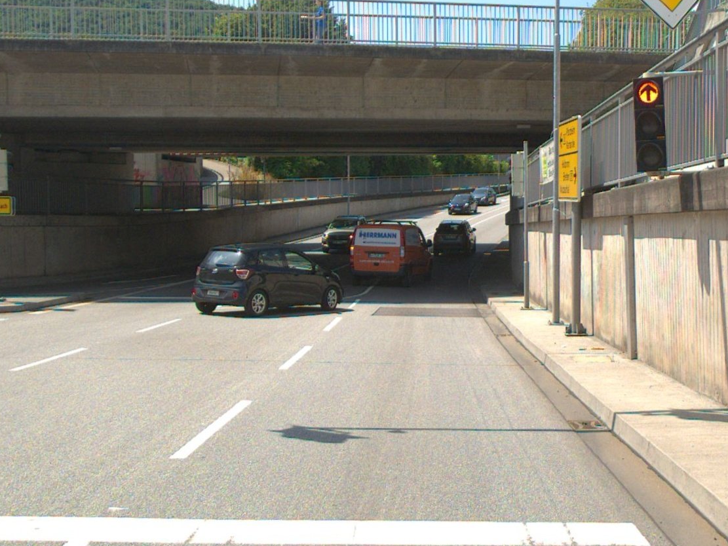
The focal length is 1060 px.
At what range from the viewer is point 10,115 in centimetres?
3055

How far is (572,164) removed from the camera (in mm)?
16500

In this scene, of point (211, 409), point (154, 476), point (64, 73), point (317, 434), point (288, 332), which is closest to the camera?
point (154, 476)

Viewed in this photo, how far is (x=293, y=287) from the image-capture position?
23498 mm

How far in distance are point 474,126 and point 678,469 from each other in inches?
1156

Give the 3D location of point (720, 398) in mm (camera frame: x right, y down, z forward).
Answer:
(3315, 1113, 9650)

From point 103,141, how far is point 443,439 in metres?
34.6

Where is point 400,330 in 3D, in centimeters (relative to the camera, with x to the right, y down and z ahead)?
(67, 102, 1977)

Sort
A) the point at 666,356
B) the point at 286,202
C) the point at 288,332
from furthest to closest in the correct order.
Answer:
the point at 286,202
the point at 288,332
the point at 666,356

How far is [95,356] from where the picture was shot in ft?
48.8

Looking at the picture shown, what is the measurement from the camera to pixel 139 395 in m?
11.2

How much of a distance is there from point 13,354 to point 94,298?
41.8 ft

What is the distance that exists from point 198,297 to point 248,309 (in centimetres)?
103

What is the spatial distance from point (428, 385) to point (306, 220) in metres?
55.7

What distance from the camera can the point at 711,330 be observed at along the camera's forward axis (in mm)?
9981

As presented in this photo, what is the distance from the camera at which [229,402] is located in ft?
35.4

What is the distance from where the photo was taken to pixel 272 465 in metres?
7.56

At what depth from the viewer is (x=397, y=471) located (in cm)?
743

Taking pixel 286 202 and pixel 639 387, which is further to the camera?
pixel 286 202

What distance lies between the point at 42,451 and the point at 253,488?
2.13 metres

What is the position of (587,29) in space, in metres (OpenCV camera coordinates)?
(6.36, -6.62, 29.66)

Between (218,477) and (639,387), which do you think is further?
(639,387)

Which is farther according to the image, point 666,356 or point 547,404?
point 666,356
